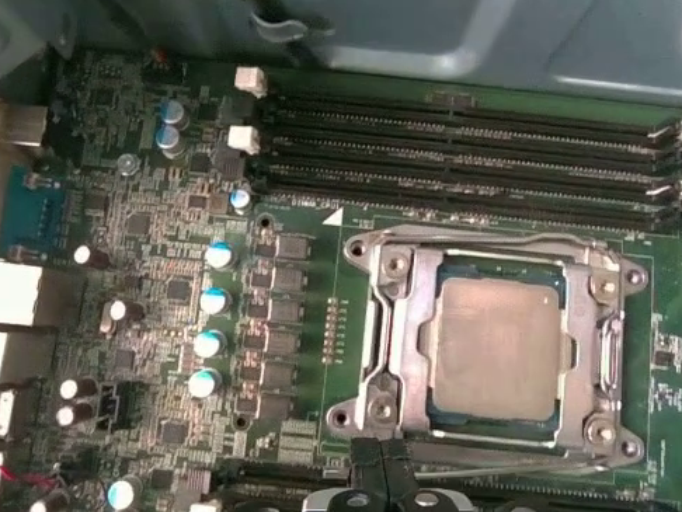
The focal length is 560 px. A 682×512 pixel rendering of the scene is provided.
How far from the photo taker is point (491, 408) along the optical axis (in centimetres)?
17.4

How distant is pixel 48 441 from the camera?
0.179 metres

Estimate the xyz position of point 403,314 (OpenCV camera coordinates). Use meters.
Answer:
(0.020, 0.019, 0.179)

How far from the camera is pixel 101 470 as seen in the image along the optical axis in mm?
178

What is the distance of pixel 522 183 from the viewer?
0.619 feet

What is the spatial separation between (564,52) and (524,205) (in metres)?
0.050

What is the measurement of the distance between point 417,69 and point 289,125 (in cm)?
4.9

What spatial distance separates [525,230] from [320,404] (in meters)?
0.090

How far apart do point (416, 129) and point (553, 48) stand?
0.163ft

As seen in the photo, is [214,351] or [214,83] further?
[214,83]

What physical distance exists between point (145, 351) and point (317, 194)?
0.077m

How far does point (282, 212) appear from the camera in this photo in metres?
0.189

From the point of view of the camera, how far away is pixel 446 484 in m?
0.173

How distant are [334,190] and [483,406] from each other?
8.4cm

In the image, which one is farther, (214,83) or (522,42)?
(214,83)

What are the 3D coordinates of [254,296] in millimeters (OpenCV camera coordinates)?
(-29, 13, 185)

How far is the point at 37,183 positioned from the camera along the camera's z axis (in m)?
0.186

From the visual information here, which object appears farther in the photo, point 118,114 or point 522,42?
point 118,114

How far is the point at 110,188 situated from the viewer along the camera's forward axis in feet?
0.625

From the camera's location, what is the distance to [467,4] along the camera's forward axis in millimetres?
158

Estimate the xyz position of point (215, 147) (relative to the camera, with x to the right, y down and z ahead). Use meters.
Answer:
(-0.043, -0.037, 0.192)
